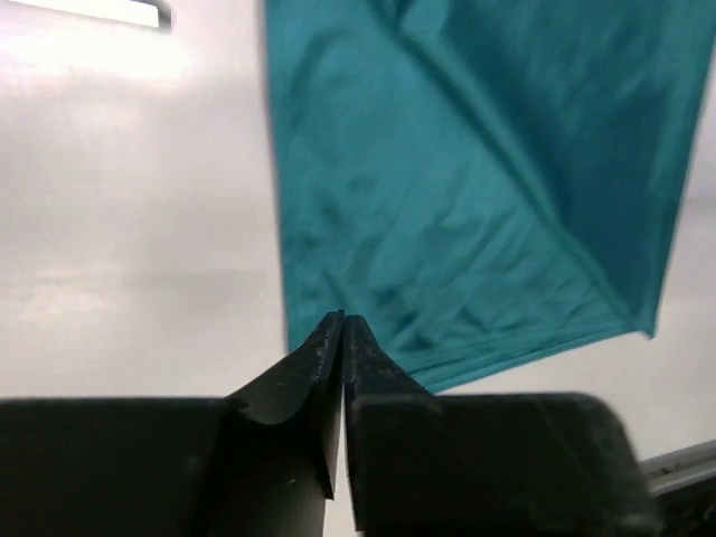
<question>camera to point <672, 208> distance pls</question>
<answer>Approx. 277 mm.</answer>
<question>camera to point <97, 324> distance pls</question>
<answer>Approx. 188 mm.</answer>
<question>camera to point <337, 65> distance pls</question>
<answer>Approx. 184 mm.</answer>
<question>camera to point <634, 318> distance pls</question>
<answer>Approx. 302 mm.</answer>
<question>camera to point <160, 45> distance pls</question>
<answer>Approx. 162 mm.</answer>
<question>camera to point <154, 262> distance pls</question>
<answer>Approx. 187 mm.</answer>
